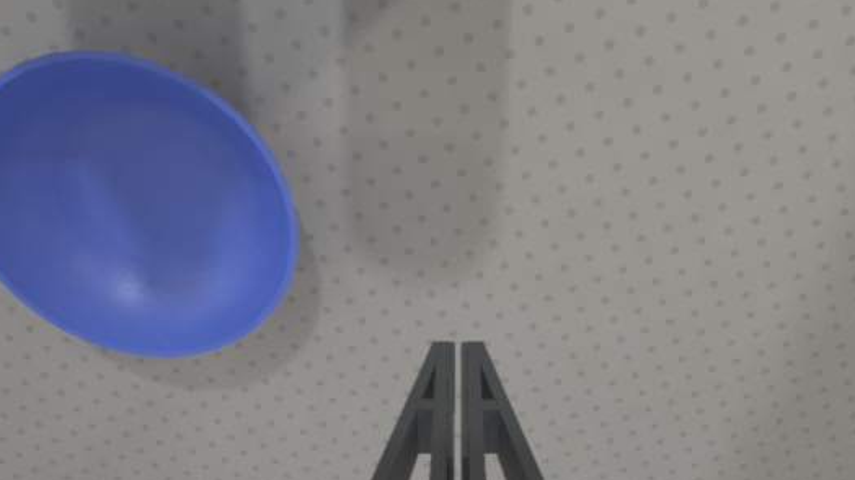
Say whether the surface at (x=516, y=17) is less than 70 mm from the pincer tips.
A. Yes
B. No
Answer:
B.
What is the two-direction offset between the gripper axis and the surface at (x=212, y=26)?
A. right by 101 mm / down by 44 mm
B. left by 101 mm / down by 44 mm
C. left by 101 mm / up by 44 mm
D. right by 101 mm / up by 44 mm
Answer:
C.
Horizontal alignment with the bowl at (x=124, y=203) requires moving which way, left or right?
A. left
B. right
Answer:
A.
In gripper-forward terms, how far away is the bowl from the tips?
A. 106 mm
B. 331 mm
C. 155 mm
D. 227 mm
Answer:
C.
Please estimate how far the surface at (x=212, y=26) lies ahead of the gripper tips along its pointing axis.
A. 107 mm
B. 160 mm
Answer:
B.
Tell me the sideways distance I'd have to cover to line up with the surface at (x=762, y=177).
A. right by 140 mm
B. left by 140 mm
Answer:
A.
